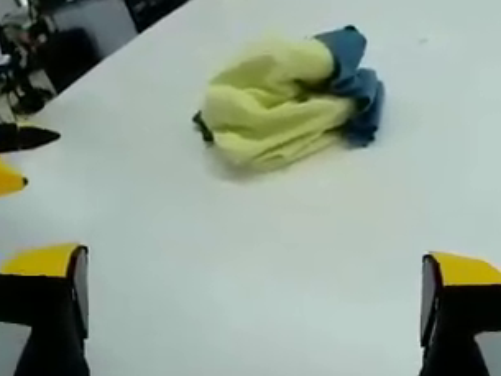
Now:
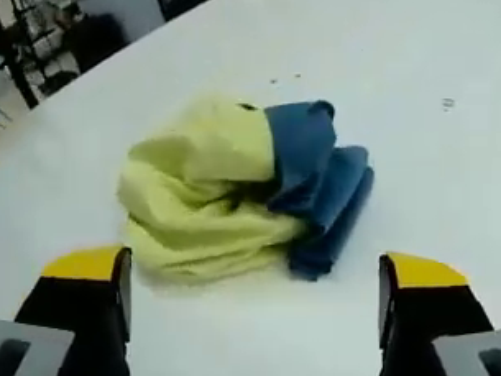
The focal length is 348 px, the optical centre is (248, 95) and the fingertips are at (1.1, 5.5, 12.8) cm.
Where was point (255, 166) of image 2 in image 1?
[321, 63]
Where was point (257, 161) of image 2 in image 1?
[322, 60]
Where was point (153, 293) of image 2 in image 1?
[240, 184]
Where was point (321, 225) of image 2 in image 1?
[367, 98]
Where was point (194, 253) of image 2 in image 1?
[280, 137]
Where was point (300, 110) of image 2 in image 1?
[336, 32]
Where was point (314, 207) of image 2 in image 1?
[360, 88]
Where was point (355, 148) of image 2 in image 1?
[369, 69]
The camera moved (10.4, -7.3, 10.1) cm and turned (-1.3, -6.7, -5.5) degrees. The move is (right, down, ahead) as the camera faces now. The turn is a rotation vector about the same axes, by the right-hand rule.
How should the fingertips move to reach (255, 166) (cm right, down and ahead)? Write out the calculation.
In image 1: (321, 63)
Lens distortion: small
With the camera's turn undone = (321, 63) rotated by (1.3, 6.7, 5.5) degrees = (368, 63)
Parallax in x = 368 − 255 = 113 px
Pixels from centre = 368 − 248 = 120 px
Depth = (focal length × move right − pixels from centre × move ahead) ÷ parallax = (348 × 10.4 − 120 × 10.1) ÷ 113 = (3619.2 − 1212) ÷ 113 = 2407.2 ÷ 113 = 21.3 cm
Right of the camera = (x − centre x) × depth ÷ focal length = (255 − 248) × 21.3 ÷ 348 = 0.4 cm
Down from the camera = (y − centre y) × depth ÷ focal length = (166 − 95) × 21.3 ÷ 348 = 4.3 cm
From the fingertips = (right, down, depth) − fingertips = (0.4, 4.3, 21.3) − (1.1, 5.5, 12.8) = (-0.7, -1.2, 8.5) cm
Between the fingers? no
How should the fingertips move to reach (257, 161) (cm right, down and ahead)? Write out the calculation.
In image 1: (322, 60)
Lens distortion: small
With the camera's turn undone = (322, 60) rotated by (1.3, 6.7, 5.5) degrees = (370, 60)
Parallax in x = 370 − 257 = 113 px
Pixels from centre = 370 − 248 = 122 px
Depth = (focal length × move right − pixels from centre × move ahead) ÷ parallax = (348 × 10.4 − 122 × 10.1) ÷ 113 = (3619.2 − 1232.2) ÷ 113 = 2387 ÷ 113 = 21.1 cm
Right of the camera = (x − centre x) × depth ÷ focal length = (257 − 248) × 21.1 ÷ 348 = 0.5 cm
Down from the camera = (y − centre y) × depth ÷ focal length = (161 − 95) × 21.1 ÷ 348 = 4.0 cm
From the fingertips = (right, down, depth) − fingertips = (0.5, 4.0, 21.1) − (1.1, 5.5, 12.8) = (-0.6, -1.5, 8.3) cm
Between the fingers? no
